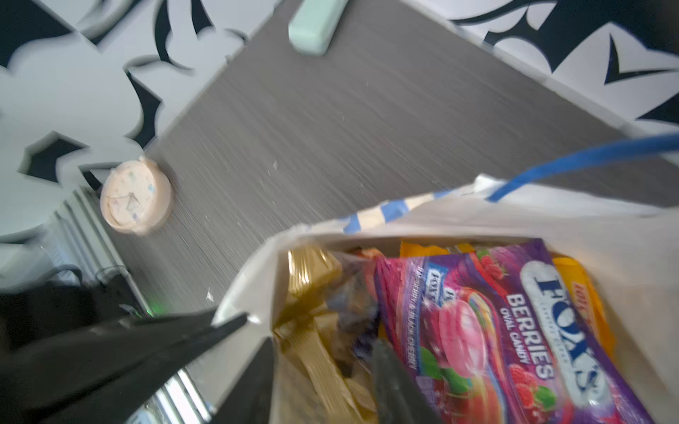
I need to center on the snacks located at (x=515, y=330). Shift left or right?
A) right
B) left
A) right

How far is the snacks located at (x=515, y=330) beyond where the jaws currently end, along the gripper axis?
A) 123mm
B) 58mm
B) 58mm

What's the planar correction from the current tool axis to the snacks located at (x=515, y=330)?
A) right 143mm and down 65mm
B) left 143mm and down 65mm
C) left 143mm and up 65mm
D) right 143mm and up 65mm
A) right 143mm and down 65mm

